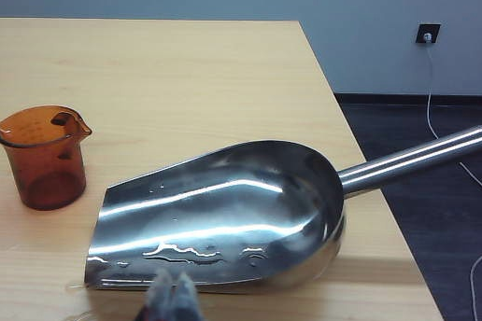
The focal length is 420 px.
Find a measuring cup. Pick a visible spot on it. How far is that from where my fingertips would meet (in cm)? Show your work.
Where the fingertips would meet: pixel (173, 288), depth ≈ 9.6 cm
Measuring cup: pixel (41, 172), depth ≈ 30.5 cm
Ahead = object depth − fingertip depth = 30.5 − 9.6 = 20.9 cm
Right of the fingertips ≈ -11.4 cm
Down from the fingertips ≈ -0.2 cm
Total distance = √(ahead² + right² + down²) = √(20.9² + (-11.4)² + (-0.2)²) = 23.8 cm
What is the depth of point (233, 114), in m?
0.455
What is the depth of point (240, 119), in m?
0.445
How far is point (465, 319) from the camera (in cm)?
108.6
